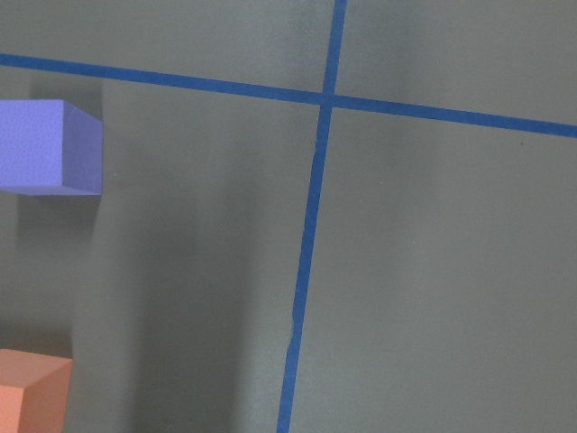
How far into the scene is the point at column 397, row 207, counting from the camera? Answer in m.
Its depth is about 0.346 m.
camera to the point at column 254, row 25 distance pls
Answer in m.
It's roughly 0.351 m from the lens.
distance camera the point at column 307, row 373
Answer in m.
It's roughly 0.342 m from the lens.
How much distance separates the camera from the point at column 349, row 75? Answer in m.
The depth is 0.349 m.
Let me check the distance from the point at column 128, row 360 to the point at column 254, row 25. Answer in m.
I get 0.299 m.
